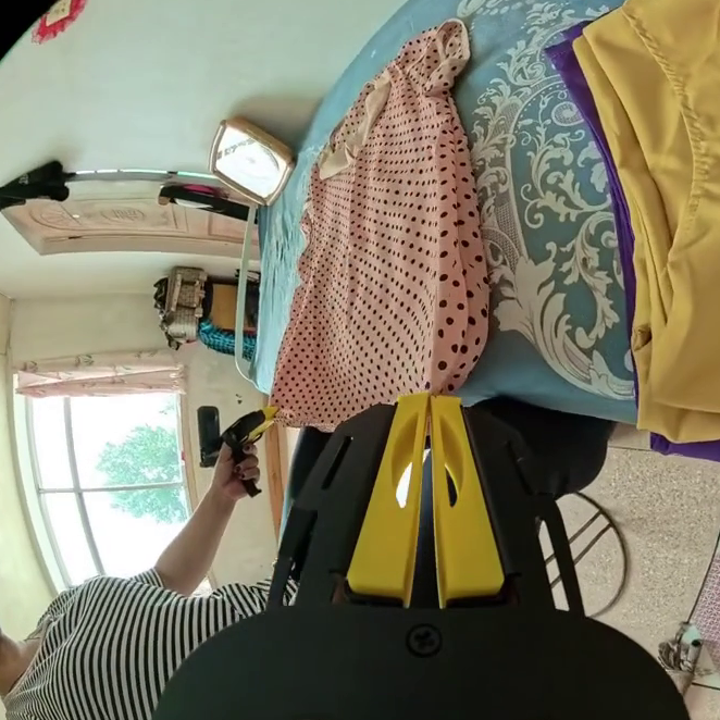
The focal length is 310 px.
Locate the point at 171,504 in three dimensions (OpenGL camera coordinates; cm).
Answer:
(-219.5, -147.2, -288.2)

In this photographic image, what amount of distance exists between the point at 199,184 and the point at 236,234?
74.9cm

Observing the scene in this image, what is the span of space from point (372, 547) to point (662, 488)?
0.664m

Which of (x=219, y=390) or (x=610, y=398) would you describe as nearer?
(x=610, y=398)

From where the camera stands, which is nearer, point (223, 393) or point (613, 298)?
point (613, 298)

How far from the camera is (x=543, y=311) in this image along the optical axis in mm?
182

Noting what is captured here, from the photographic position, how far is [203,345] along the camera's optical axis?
2.831m

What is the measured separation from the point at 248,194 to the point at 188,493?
3.028m

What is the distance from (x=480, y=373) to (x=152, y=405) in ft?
11.096

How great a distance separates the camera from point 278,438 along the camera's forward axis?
326.9 centimetres

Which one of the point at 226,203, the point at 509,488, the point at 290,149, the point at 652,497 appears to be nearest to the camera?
the point at 509,488

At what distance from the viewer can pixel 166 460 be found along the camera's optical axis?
2.869 m

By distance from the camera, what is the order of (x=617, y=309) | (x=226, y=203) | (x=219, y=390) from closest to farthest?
(x=617, y=309)
(x=226, y=203)
(x=219, y=390)

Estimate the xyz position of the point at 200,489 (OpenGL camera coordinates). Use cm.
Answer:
(-180.6, -131.9, -296.3)

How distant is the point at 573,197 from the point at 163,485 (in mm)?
3837

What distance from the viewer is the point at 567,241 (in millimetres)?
169

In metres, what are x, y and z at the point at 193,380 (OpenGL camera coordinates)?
(-1.640, -0.143, -2.813)

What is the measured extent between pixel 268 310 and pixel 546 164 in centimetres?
97.2

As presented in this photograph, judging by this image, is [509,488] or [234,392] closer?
[509,488]

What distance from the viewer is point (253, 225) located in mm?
1280

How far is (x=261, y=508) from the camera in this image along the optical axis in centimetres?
306.9

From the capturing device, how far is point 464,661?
0.104 ft

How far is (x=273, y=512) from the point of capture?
10.276 feet
